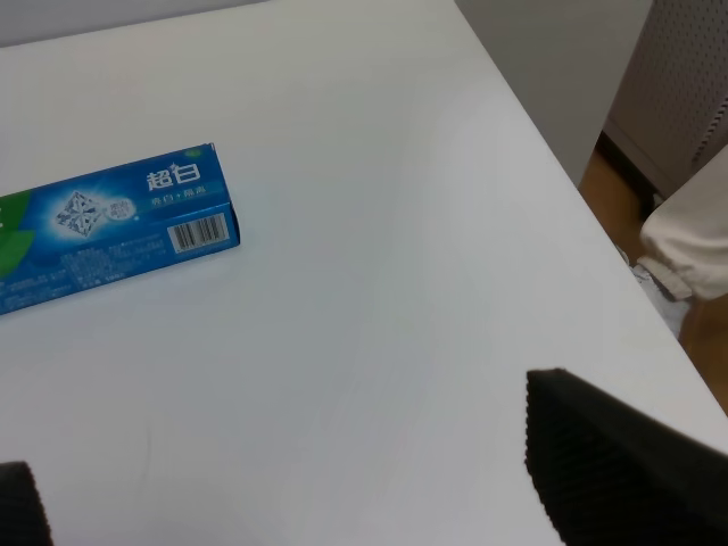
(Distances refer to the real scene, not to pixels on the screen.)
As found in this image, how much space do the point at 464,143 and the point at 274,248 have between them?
0.15 metres

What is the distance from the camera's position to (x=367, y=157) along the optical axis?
45.4cm

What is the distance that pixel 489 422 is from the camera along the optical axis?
1.085 ft

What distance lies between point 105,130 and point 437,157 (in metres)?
0.22

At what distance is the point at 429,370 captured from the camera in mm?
349

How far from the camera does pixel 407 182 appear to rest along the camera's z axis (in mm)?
439

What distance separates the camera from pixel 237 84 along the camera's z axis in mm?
501

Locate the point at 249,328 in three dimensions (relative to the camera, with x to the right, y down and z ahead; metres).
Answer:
(-0.061, 0.028, 0.364)

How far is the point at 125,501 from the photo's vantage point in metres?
0.30

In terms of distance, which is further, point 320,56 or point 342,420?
point 320,56

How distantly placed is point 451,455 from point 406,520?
0.04 metres

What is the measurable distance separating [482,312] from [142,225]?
0.605 ft

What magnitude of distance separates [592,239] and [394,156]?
0.14 meters

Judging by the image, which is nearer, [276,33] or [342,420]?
[342,420]

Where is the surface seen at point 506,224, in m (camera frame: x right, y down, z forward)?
(0.084, -0.030, 0.417)

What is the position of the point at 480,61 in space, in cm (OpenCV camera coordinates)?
(8.7, -16.1, 52.9)

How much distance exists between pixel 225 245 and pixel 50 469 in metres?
0.14

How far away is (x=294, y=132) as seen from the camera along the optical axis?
1.536 ft

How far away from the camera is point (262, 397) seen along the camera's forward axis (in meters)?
0.34

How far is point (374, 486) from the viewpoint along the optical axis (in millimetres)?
310

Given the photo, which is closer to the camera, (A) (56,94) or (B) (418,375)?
(B) (418,375)
